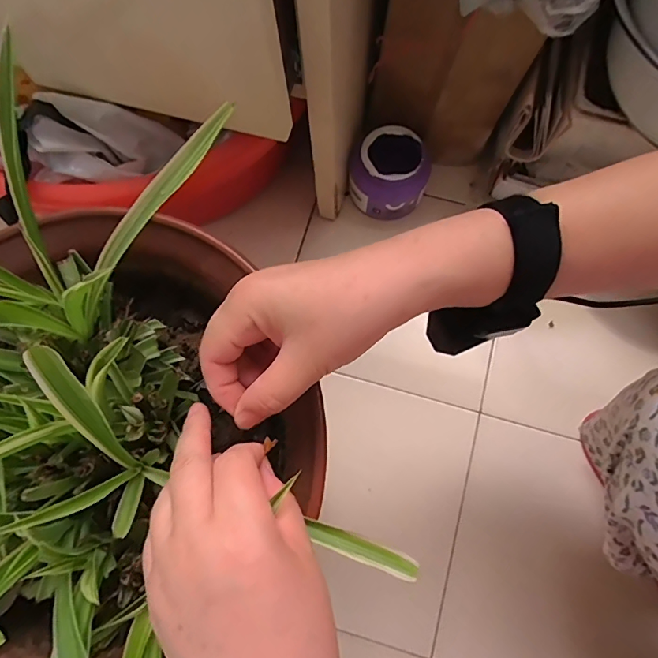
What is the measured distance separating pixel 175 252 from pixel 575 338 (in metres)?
0.564

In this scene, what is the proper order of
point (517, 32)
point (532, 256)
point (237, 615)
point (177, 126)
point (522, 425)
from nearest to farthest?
point (237, 615) < point (532, 256) < point (517, 32) < point (177, 126) < point (522, 425)

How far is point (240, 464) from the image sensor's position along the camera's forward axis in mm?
214

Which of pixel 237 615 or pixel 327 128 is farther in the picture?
pixel 327 128

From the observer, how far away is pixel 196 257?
1.100 feet

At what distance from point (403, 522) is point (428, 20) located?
579 mm

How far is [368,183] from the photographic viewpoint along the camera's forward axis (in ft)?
2.028

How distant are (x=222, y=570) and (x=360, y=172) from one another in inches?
21.43

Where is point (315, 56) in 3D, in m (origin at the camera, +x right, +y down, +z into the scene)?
(-0.012, -0.245, 0.402)

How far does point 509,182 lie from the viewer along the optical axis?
62.4 cm

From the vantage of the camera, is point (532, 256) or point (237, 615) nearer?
point (237, 615)

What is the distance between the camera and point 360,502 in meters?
0.574

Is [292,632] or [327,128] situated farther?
[327,128]

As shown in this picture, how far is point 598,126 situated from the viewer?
1.834ft

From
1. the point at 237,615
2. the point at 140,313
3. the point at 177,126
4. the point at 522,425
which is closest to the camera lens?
the point at 237,615

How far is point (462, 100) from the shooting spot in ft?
1.919

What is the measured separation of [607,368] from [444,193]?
0.349m

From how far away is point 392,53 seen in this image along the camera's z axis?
53.5 cm

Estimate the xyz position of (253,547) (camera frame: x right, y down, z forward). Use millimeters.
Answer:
(-31, 90, 184)

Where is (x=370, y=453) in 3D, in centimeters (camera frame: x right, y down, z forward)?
(5.5, 16.6, 59.5)

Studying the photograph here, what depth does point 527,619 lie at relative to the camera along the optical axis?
53.9 cm

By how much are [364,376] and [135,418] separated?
1.181 ft

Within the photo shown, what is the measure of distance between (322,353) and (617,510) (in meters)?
0.238
